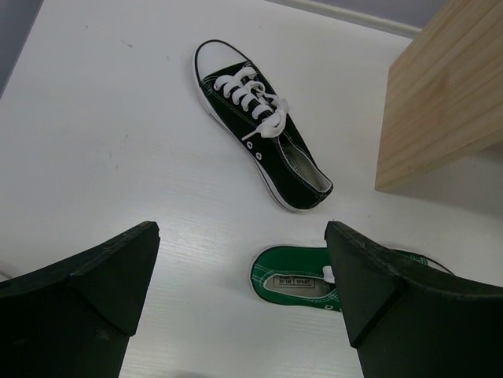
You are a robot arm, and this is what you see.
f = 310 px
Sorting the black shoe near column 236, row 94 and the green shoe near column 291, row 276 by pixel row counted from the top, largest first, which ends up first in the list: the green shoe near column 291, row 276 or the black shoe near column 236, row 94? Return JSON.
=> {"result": "the green shoe"}
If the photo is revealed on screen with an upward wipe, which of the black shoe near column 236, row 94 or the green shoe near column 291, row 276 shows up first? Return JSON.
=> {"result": "the green shoe"}
